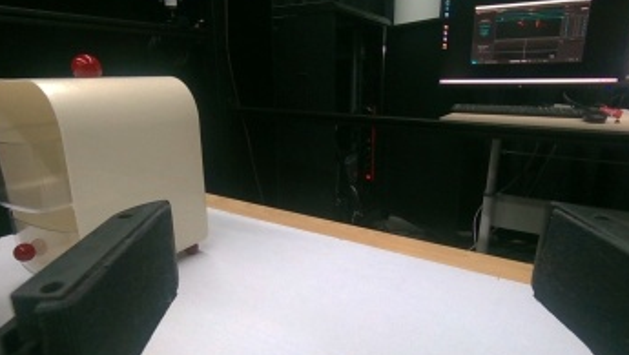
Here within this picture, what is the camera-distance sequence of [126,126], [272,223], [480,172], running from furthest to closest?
[480,172], [272,223], [126,126]

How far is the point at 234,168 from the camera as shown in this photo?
1.738 metres

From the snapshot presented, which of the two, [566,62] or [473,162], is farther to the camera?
[473,162]

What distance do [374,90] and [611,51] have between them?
114.3 cm

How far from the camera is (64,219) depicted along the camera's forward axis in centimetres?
35.2

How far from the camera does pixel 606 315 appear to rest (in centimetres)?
7.4

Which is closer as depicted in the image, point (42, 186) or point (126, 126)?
point (42, 186)

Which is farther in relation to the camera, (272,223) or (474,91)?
(474,91)

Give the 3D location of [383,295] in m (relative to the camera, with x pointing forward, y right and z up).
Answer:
(0.402, 0.071, -0.121)

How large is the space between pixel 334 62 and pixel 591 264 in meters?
1.701

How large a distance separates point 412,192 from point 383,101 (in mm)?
555

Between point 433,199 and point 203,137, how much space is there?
1.205m

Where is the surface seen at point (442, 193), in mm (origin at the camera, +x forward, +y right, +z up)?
(2045, 656, -86)

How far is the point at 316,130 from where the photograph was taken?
5.829 ft

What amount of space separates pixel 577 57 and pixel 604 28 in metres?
0.115

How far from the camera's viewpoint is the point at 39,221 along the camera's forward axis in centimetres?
36.4

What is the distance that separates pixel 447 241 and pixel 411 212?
0.858ft

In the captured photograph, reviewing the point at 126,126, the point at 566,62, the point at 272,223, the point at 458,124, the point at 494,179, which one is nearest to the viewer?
the point at 126,126

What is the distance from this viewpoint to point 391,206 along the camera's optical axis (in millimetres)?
2340

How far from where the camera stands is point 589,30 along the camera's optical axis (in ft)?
4.645

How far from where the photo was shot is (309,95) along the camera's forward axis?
1792 mm

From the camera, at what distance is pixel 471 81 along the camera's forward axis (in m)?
1.643

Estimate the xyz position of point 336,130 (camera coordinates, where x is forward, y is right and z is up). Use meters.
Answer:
(1.809, 0.098, 0.213)
